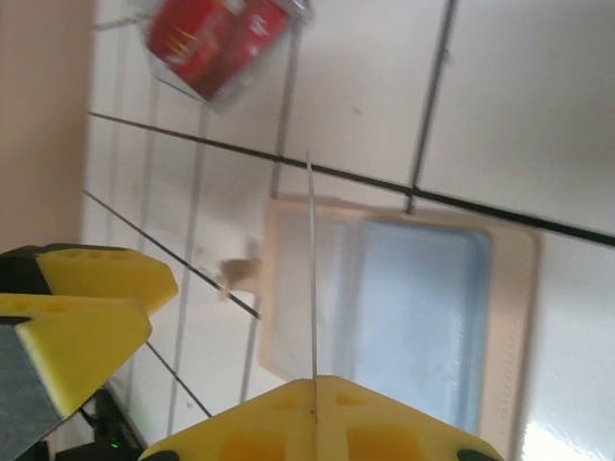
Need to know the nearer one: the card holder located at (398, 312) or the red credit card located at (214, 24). The card holder.
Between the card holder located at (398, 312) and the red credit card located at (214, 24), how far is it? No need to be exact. Roughly 19 centimetres.
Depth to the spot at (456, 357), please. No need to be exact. Roughly 17 centimetres.
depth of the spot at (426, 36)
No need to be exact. Roughly 19 centimetres.
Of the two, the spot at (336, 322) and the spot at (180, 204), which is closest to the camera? The spot at (336, 322).
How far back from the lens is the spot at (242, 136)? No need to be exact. Roughly 30 centimetres.
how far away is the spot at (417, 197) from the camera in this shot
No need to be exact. Roughly 19 centimetres.
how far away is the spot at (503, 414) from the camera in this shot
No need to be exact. Roughly 16 centimetres.
